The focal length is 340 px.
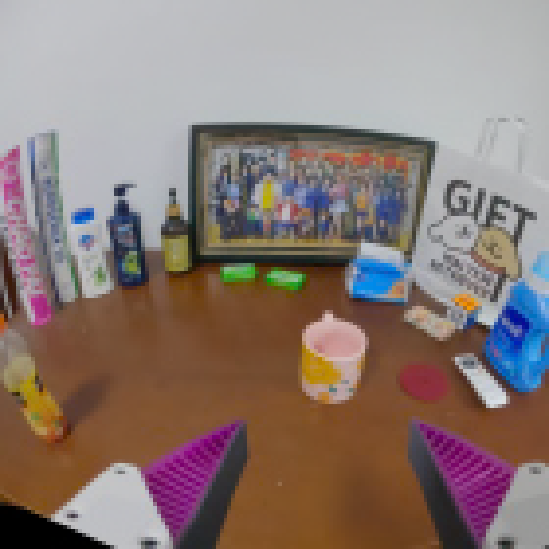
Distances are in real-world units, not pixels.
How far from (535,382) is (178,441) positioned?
604 millimetres

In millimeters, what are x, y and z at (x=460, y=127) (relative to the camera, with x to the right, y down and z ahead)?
(498, -424, 790)

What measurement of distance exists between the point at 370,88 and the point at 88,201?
32.98 inches

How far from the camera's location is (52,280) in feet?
2.243

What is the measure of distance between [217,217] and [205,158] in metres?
0.153

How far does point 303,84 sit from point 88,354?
0.775 meters

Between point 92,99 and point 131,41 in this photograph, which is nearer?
point 131,41

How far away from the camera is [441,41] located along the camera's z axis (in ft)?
2.224

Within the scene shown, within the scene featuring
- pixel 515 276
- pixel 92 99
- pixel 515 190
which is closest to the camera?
pixel 515 190

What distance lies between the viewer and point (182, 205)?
911 mm

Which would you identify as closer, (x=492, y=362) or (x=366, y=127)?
(x=492, y=362)

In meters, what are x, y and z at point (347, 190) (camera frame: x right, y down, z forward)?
(0.177, -0.215, 0.834)

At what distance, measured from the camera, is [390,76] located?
2.438 feet

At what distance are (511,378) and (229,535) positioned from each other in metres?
0.537

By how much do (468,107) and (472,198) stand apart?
1.170 feet

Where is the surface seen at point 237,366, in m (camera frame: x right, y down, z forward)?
(-0.066, 0.154, 0.565)

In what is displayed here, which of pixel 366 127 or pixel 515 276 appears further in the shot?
pixel 366 127

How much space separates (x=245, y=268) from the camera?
82.1 cm

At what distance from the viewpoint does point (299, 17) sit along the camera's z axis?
67.6 centimetres

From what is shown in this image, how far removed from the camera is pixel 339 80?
0.757 meters

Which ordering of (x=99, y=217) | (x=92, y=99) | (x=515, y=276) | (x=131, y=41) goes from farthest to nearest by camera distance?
(x=99, y=217)
(x=92, y=99)
(x=131, y=41)
(x=515, y=276)

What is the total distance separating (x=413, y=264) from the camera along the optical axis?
796 mm

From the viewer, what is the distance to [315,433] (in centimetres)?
44.5
